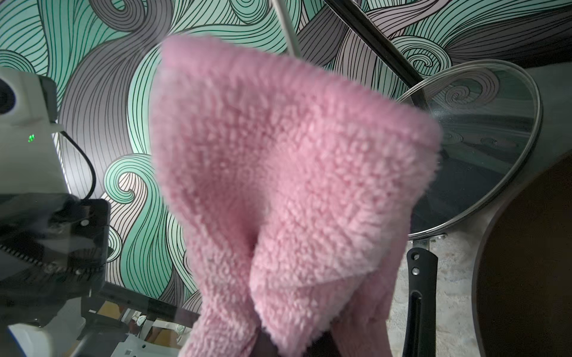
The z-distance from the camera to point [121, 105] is 20.5 in.
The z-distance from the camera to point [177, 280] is 26.8 in.
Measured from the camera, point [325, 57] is 22.0 in away.
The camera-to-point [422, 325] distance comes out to 7.8 in.
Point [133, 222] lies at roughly 23.8 in from the camera.
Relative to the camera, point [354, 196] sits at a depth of 2.0 in.
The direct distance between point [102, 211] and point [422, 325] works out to 12.0 in.
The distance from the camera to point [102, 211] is 6.2 in.
